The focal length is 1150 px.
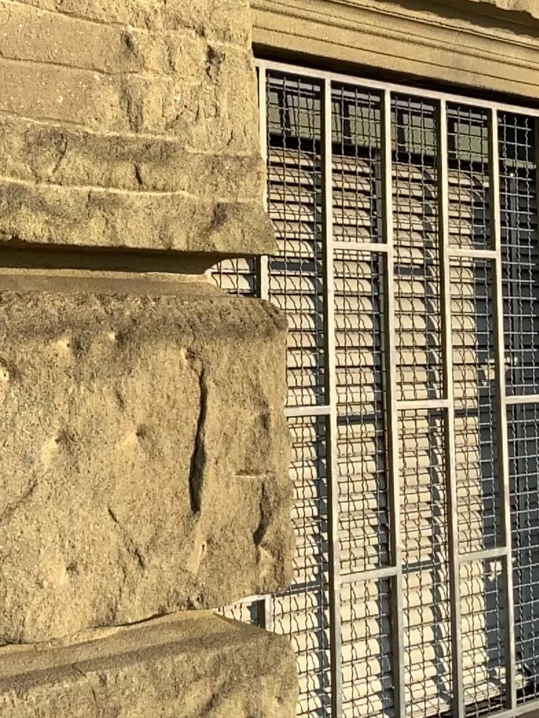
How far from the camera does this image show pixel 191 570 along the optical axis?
1.63m

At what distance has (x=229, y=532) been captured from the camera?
1676 mm

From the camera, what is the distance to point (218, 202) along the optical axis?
1.68 m

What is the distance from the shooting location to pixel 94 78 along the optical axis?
157cm

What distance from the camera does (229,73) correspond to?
5.73ft

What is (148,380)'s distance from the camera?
5.22ft

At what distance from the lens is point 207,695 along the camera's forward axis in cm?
165

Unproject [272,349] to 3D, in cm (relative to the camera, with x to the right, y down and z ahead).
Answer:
(0, -2, 177)

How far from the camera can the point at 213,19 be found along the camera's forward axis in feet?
5.70

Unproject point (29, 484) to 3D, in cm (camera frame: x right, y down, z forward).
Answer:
(-30, 16, 147)

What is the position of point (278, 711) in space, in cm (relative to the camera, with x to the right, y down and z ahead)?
(1, 51, 176)

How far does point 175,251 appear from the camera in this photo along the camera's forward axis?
5.66ft
